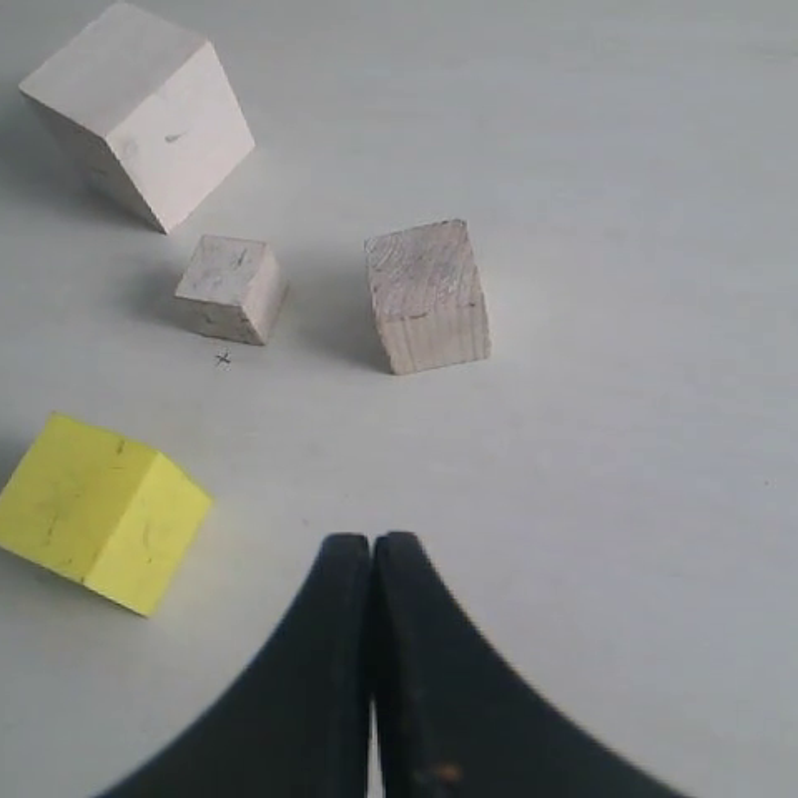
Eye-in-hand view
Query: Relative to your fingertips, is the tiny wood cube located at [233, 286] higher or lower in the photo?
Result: higher
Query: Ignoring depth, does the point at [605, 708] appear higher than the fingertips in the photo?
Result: no
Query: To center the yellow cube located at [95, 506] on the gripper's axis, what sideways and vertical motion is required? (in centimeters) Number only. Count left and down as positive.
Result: (10.8, 9.8)
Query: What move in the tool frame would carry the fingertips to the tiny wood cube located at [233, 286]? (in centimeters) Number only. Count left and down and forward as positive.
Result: (6.1, 2.9, 29.0)
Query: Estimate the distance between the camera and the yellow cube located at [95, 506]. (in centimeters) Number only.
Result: 33.8
